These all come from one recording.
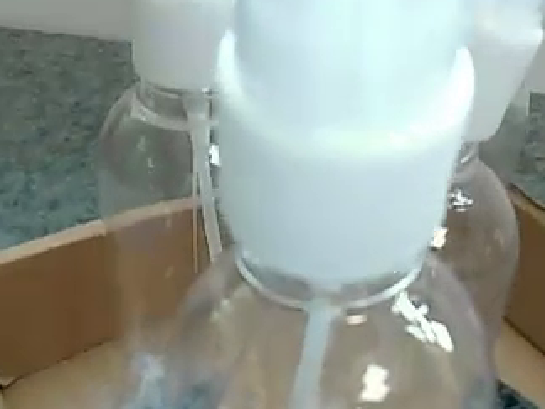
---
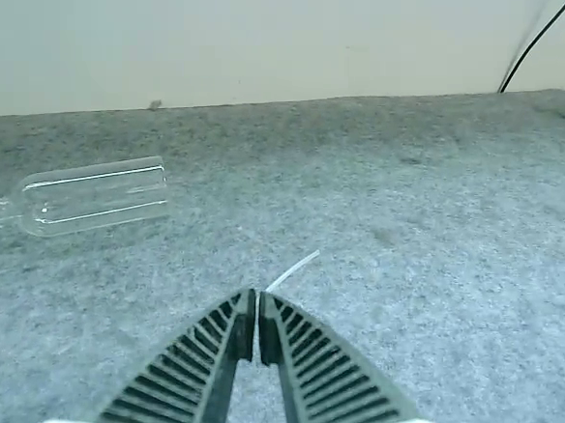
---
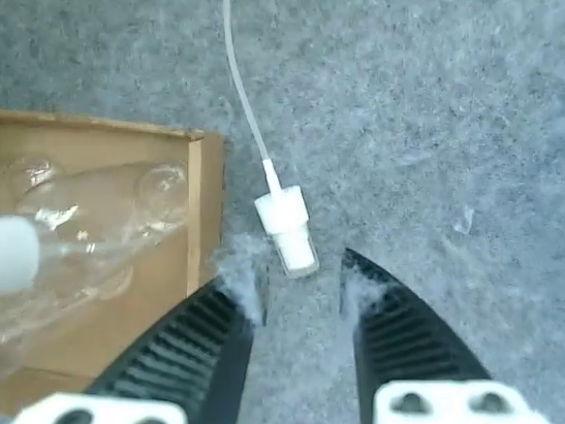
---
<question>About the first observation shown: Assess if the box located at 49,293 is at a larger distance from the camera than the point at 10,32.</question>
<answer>Nope</answer>
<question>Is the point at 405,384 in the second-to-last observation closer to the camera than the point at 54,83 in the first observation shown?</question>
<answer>Yep</answer>
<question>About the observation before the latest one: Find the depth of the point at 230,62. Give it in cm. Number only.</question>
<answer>42.9</answer>
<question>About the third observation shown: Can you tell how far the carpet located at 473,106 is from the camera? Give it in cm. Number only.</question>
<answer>21.0</answer>
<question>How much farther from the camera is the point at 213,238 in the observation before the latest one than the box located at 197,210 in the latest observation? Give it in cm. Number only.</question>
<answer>9.1</answer>
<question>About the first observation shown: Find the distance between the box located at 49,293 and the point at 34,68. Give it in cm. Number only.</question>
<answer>22.0</answer>
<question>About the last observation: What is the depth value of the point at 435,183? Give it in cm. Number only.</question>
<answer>22.1</answer>
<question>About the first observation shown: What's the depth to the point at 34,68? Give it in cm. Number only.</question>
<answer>41.4</answer>
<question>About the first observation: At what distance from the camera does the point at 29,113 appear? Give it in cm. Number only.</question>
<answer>37.3</answer>
